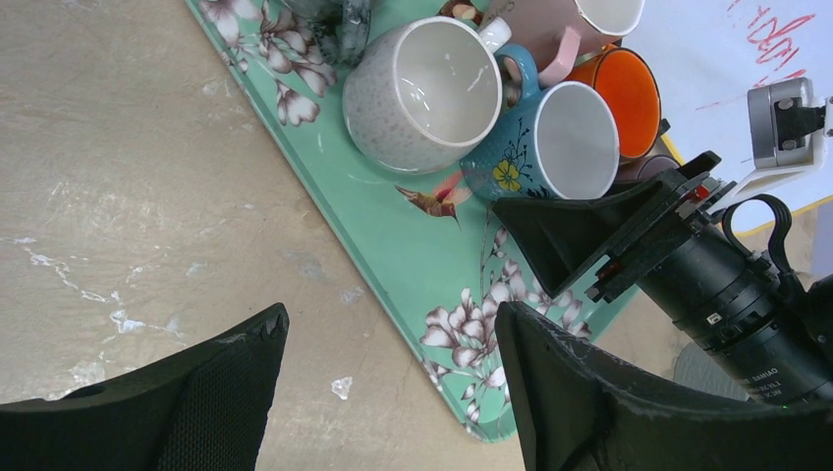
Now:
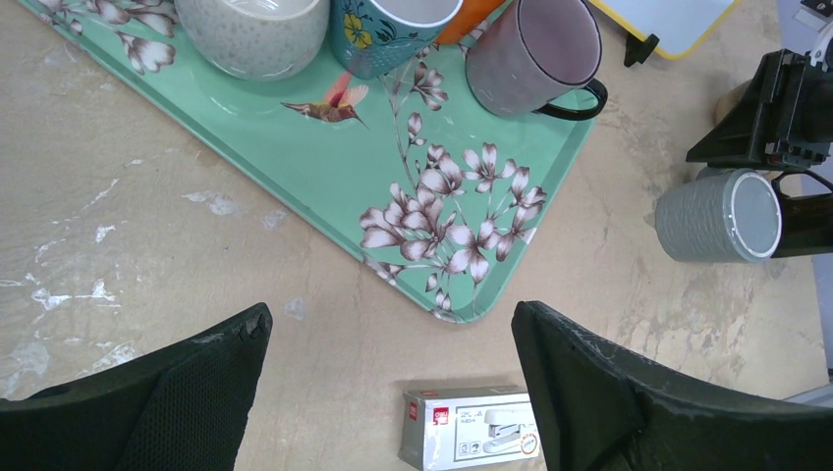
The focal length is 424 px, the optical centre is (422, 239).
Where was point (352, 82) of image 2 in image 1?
[460, 183]
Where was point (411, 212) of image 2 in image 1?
[472, 319]
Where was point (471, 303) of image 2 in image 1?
[496, 420]
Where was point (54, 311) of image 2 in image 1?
[125, 335]
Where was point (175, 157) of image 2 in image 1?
[284, 211]
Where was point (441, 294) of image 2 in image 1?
[473, 405]
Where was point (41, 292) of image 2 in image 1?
[120, 314]
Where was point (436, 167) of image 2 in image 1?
[507, 282]
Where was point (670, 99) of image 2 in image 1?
hidden
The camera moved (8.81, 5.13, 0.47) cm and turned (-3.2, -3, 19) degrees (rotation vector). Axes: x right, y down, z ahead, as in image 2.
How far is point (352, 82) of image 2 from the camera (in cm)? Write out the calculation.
Same point in image 1: (460, 183)
Lens distortion: small
Without the rotation = (460, 183) rotated by (3.2, 3, -19) degrees = (458, 146)
Parallax in x = 458 − 352 = 106 px
Pixels from centre = 458 − 422 = 36 px
Depth = (focal length × move right − pixels from centre × move ahead) / parallax = (424 × 8.81 − 36 × 0.47) / 106 = (3735.44 − 16.92) / 106 = 3718.52 / 106 = 35.1 cm
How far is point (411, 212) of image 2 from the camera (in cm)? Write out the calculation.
Same point in image 1: (472, 319)
Lens distortion: small
Without the rotation = (472, 319) rotated by (3.2, 3, -19) degrees = (513, 272)
Parallax in x = 513 − 411 = 102 px
Pixels from centre = 513 − 422 = 91 px
Depth = (focal length × move right − pixels from centre × move ahead) / parallax = (424 × 8.81 − 91 × 0.47) / 102 = (3735.44 − 42.77) / 102 = 3692.67 / 102 = 36.2 cm
